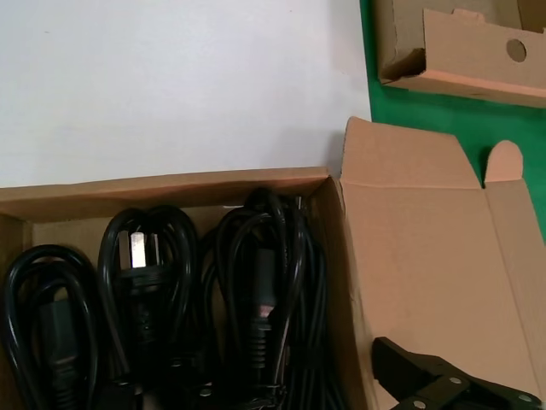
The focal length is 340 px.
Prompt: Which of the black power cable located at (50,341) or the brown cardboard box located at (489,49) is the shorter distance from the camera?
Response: the black power cable

